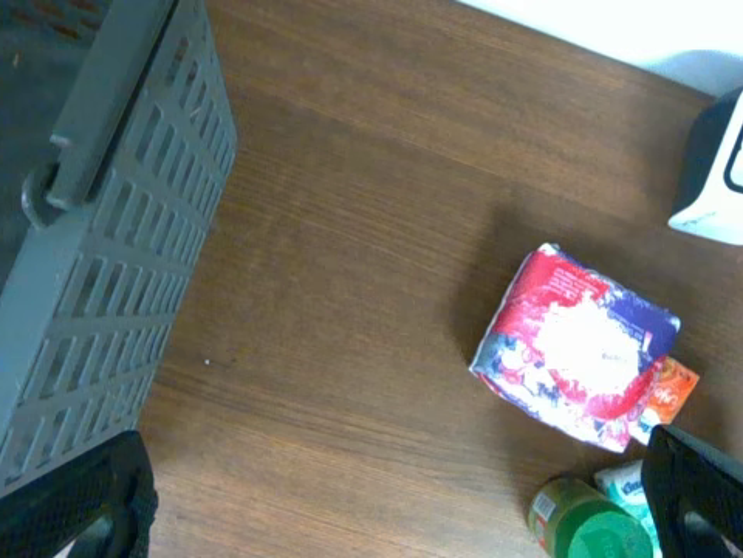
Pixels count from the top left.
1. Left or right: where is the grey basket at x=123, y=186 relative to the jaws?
Relative to the gripper, the grey basket at x=123, y=186 is on the left.
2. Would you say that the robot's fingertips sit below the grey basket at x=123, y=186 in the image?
Yes.
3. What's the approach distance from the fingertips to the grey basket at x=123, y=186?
For the fingertips to be even with the grey basket at x=123, y=186, the arm must advance 13.4 cm.
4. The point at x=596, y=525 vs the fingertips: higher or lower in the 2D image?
In the 2D image, the point at x=596, y=525 appears lower than the fingertips.
